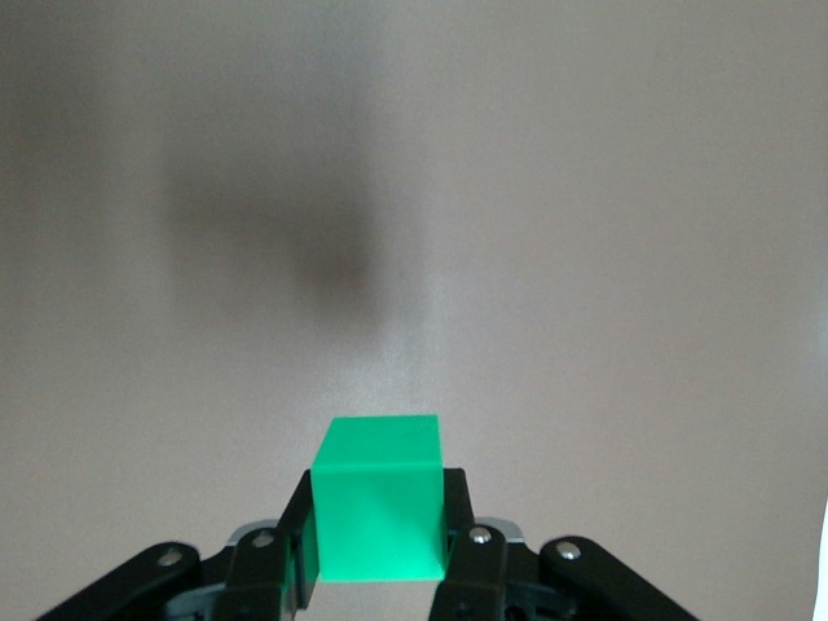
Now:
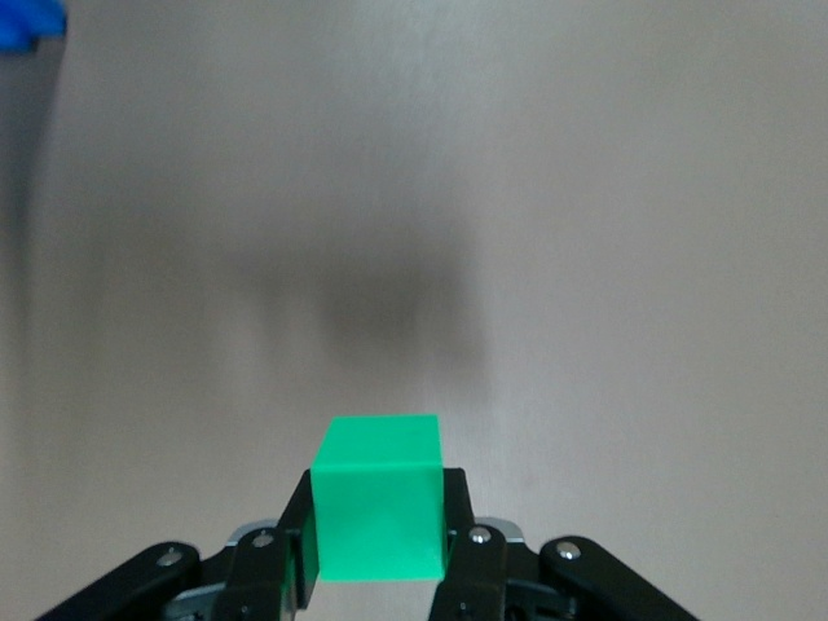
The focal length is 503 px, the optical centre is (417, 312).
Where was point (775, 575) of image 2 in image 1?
[650, 360]
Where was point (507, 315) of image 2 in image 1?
[454, 104]
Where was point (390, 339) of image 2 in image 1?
[339, 113]
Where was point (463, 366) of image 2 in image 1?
[408, 149]
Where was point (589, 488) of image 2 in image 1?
[510, 275]
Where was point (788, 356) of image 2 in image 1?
[692, 178]
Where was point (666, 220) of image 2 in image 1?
[610, 36]
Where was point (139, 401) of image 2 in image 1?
[68, 145]
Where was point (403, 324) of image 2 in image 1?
[353, 99]
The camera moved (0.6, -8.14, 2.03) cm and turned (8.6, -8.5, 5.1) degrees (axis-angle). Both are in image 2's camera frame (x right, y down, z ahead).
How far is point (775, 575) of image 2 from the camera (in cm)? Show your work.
Same point in image 1: (650, 360)
Lens distortion: small
Without the rotation = (650, 360) rotated by (-8.6, 8.5, -5.1) degrees = (763, 419)
Shift in y = 419 - 575 = -156 px
Pixels from centre = 419 - 312 = 107 px
Depth = (focal length · move down - pixels from centre · move ahead) / shift = (503 · (-8.14) - 107 · 2.03) / (-156) = (-4094.42 - 217.21) / (-156) = -4311.63 / (-156) = 27.6 cm
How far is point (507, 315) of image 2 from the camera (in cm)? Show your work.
Same point in image 1: (454, 104)
Lens distortion: small
Without the rotation = (454, 104) rotated by (-8.6, 8.5, -5.1) degrees = (512, 179)
Shift in y = 179 - 315 = -136 px
Pixels from centre = 179 - 312 = -133 px
Depth = (focal length · move down - pixels from centre · move ahead) / shift = (503 · (-8.14) - (-133) · 2.03) / (-136) = (-4094.42 - (-269.99)) / (-136) = -3824.43 / (-136) = 28.1 cm
